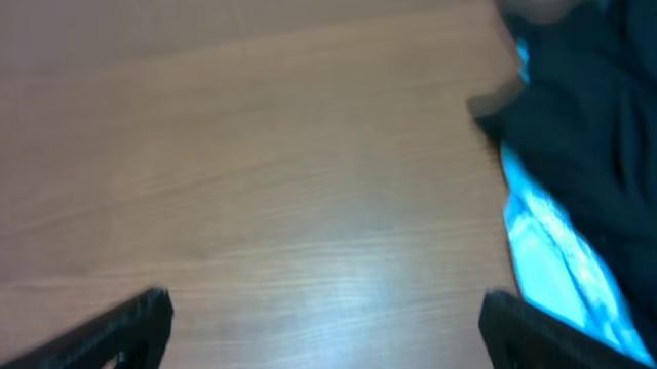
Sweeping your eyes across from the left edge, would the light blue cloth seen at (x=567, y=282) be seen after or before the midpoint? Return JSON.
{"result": "after"}
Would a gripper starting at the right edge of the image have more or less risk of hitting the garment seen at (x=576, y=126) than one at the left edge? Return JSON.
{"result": "more"}
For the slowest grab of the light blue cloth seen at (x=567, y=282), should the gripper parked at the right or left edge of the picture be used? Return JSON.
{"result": "left"}
